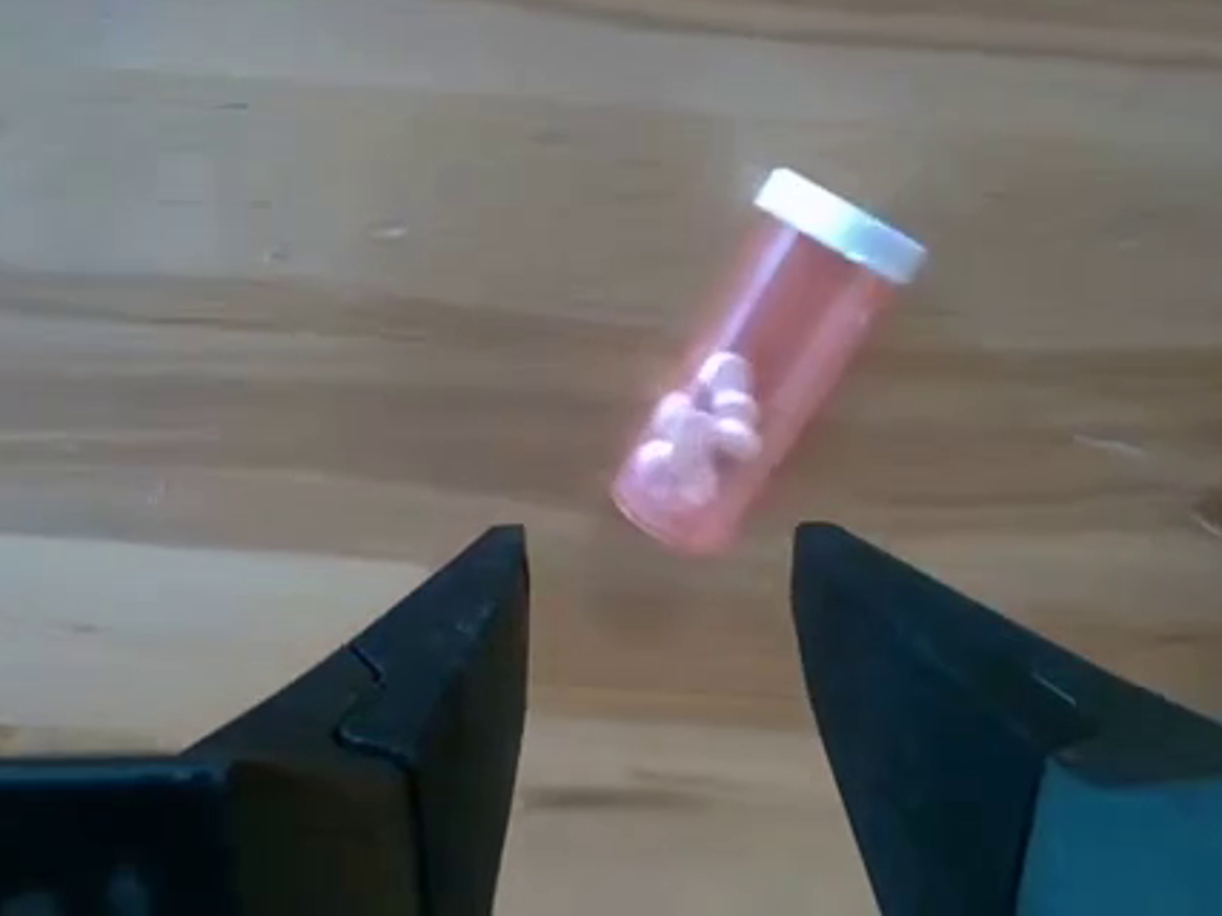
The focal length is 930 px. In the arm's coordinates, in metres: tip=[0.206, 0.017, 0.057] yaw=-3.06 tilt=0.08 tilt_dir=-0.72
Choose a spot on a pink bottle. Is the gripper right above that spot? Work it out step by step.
Pink bottle: pixel (756, 364)
Spot straight below the gripper: (664, 388)
Error right in the picture ≈ 0.017 m
Error up in the picture ≈ 0.005 m
Picture right, in the arm's axes = (cos(yaw), sin(yaw)) = (cos(-3.06), sin(-3.06)) = (-0.997, -0.082)
Picture up, in the arm's axes = (-sin(yaw), cos(yaw)) = (0.082, -0.997)
Move = error right × picture right + error up × picture up = 0.017 × (-0.997, -0.082) + 0.005 × (0.082, -0.997) = (-0.017, -0.006) m
Target = tip + move = (0.206, 0.017) + (-0.017, -0.006) = (0.189, 0.011) m
Length of the move = √((-0.017)² + (-0.006)²) = 0.018 m
Lined up (within 0.02 m)? 0.018 < 0.02, so yes
